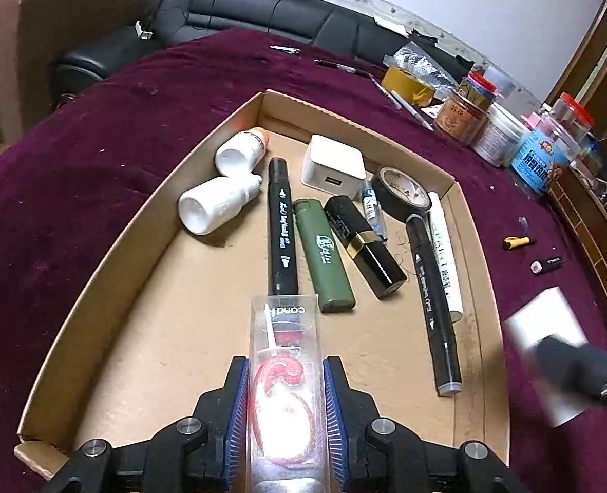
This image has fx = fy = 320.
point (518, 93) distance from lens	140.7 centimeters
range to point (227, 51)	41.1 centimeters
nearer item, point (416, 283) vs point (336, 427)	Point (336, 427)
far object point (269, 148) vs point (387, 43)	Point (387, 43)
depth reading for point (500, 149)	48.4 centimeters
